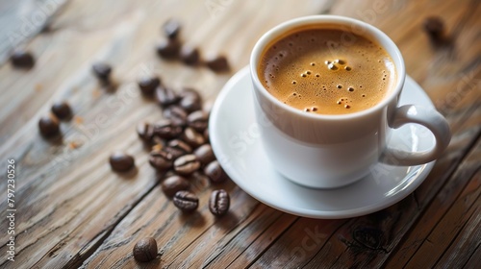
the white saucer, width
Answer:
11.2cm
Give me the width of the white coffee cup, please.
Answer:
8.3cm
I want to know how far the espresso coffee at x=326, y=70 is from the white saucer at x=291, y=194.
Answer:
6.6cm
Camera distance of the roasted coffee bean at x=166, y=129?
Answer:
45.4cm
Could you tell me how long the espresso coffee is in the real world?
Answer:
6.9cm
